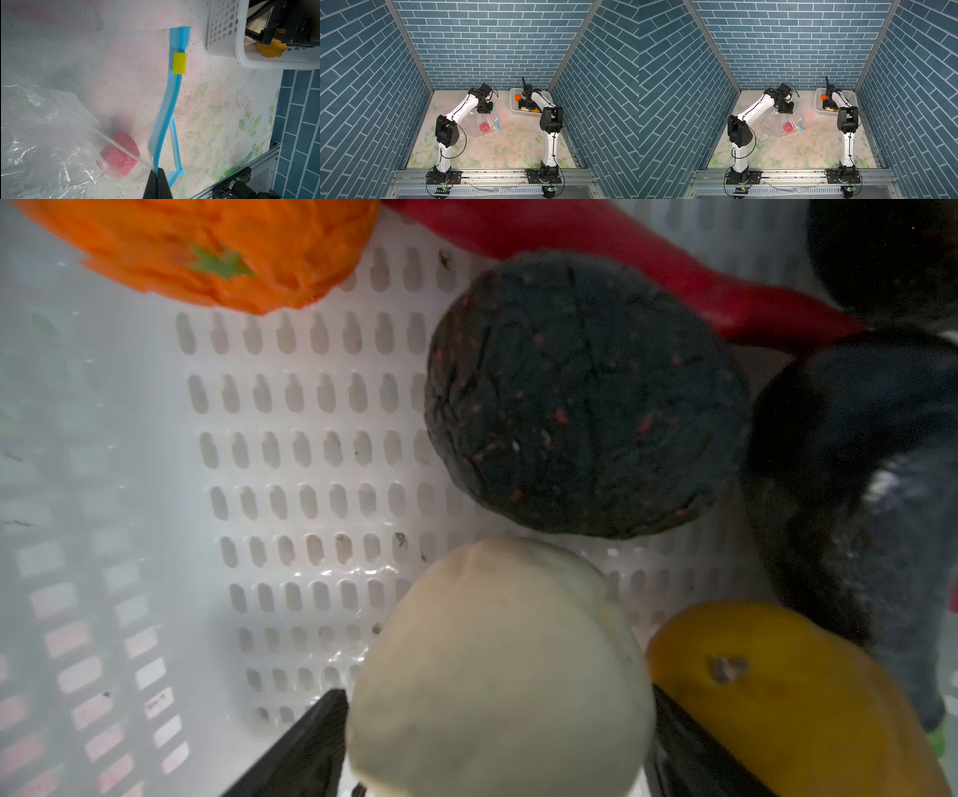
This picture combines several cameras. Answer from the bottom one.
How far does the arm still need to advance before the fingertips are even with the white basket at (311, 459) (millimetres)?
~46 mm

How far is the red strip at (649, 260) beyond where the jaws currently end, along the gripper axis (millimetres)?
~39 mm

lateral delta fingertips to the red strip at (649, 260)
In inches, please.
1.6 in to the right

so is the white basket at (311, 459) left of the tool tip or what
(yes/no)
yes

